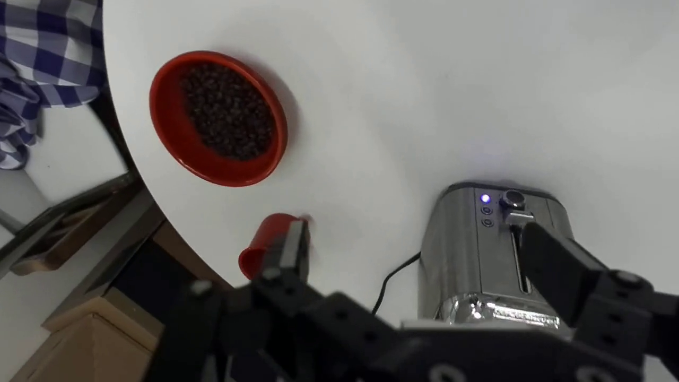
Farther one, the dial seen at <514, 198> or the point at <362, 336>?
dial seen at <514, 198>
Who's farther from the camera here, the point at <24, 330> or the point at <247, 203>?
point at <24, 330>
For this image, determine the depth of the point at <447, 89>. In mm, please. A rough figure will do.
420
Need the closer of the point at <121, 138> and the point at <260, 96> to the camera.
point at <260, 96>
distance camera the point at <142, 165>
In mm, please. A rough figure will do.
605
